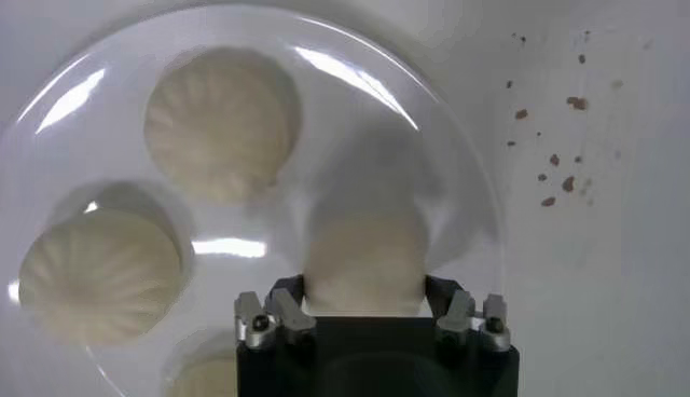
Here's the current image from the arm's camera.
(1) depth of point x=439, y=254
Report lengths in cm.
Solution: 23.8 centimeters
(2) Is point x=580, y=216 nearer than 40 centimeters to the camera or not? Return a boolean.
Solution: true
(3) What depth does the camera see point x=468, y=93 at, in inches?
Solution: 9.3 inches
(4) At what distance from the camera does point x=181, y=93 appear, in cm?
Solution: 18.9 centimeters
